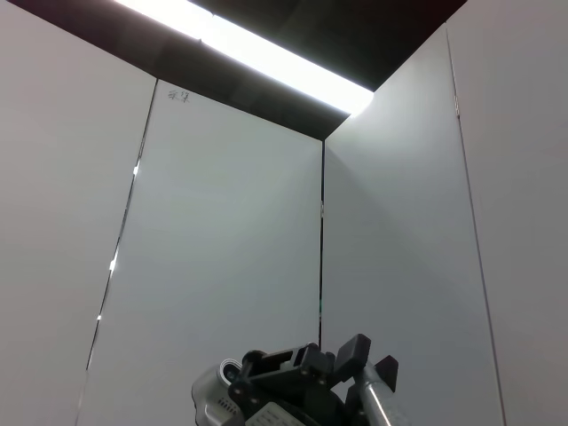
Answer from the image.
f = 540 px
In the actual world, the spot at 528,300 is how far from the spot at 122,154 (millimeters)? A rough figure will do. roughly 777mm
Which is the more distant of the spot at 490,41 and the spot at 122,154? the spot at 122,154
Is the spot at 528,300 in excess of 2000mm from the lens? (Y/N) N
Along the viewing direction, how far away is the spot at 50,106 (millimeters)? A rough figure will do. roughly 1034mm
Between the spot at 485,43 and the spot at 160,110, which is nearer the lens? the spot at 485,43
